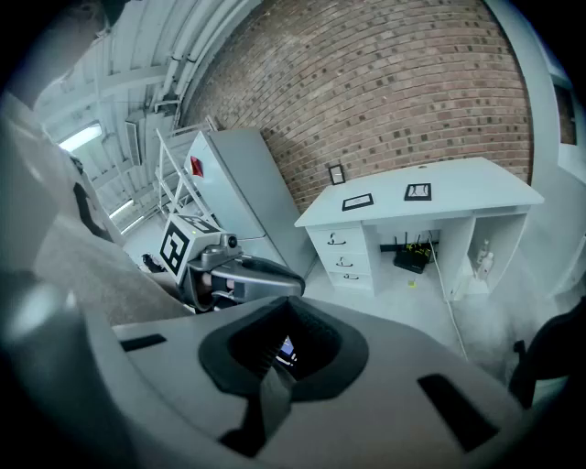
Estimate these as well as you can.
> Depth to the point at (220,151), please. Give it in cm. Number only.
79.4
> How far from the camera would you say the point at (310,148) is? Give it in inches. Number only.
40.6
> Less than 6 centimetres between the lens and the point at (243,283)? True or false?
false
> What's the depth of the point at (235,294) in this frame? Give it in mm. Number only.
140
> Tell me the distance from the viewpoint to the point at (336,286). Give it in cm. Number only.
106.7
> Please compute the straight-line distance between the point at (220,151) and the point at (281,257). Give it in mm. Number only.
930
